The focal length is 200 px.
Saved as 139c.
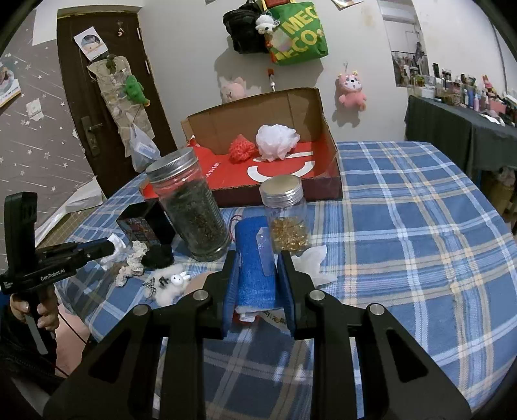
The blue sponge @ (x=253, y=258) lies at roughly five inches from the camera.
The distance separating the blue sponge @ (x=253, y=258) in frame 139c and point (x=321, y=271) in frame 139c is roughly four inches.
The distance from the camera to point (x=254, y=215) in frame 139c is eleven inches.
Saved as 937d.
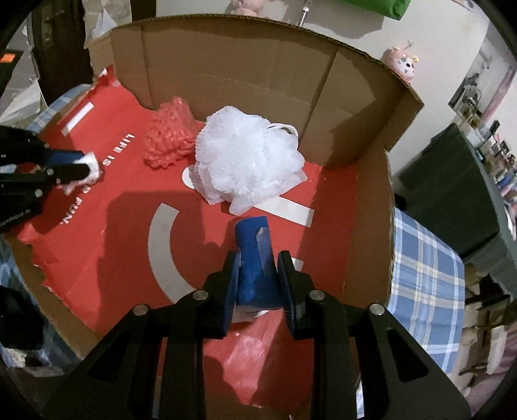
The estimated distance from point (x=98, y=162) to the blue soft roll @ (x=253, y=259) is seven inches.
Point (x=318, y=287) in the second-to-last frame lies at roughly seven inches from the camera.
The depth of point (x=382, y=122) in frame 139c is forty-two inches.
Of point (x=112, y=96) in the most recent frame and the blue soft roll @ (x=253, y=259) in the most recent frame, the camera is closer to the blue soft roll @ (x=253, y=259) in the most recent frame.
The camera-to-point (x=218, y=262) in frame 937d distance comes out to six inches.
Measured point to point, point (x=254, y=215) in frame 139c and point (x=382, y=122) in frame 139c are fifty-one inches apart.
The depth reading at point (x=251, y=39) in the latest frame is five inches.
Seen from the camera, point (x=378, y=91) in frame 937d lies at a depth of five inches.
